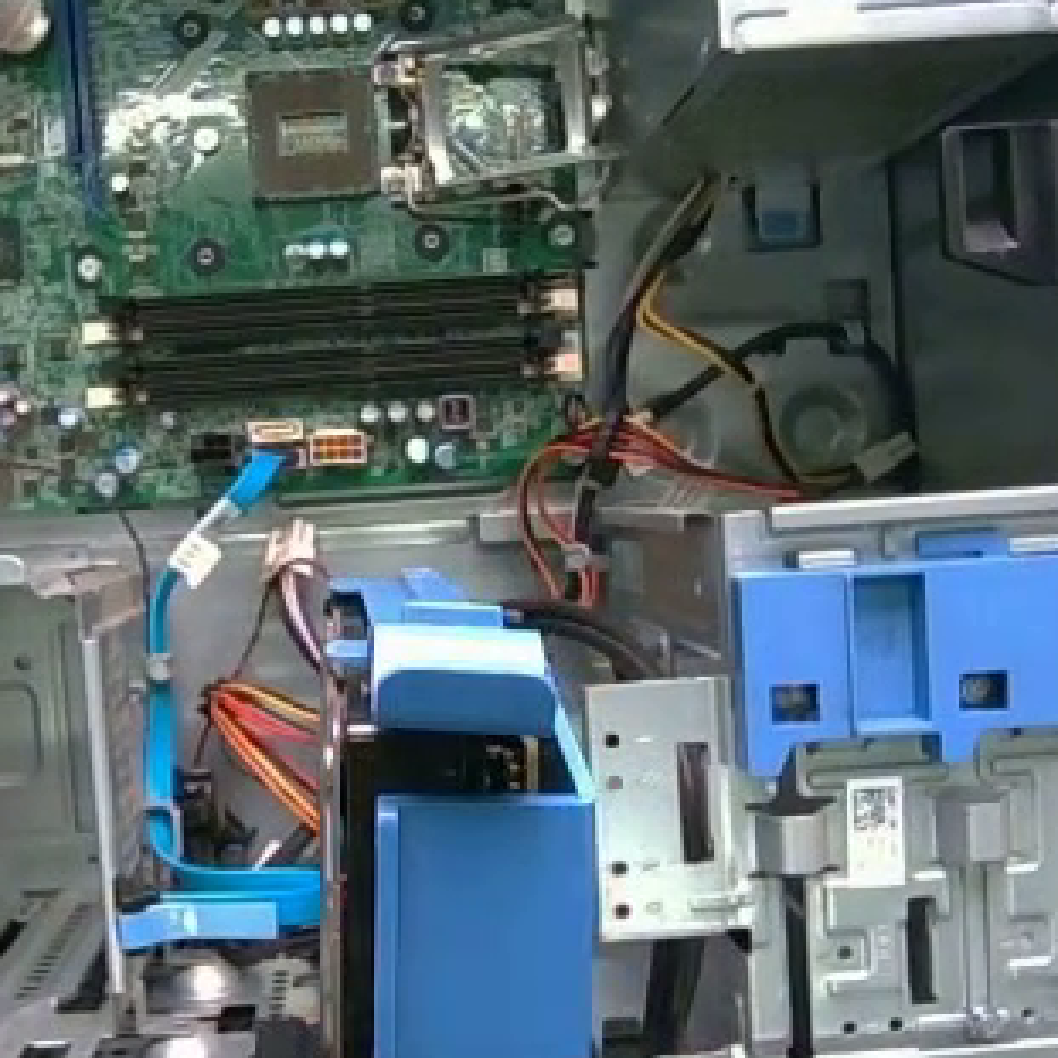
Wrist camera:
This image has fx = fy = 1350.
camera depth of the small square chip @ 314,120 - 17.3 inches
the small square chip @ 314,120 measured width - 1.6 inches
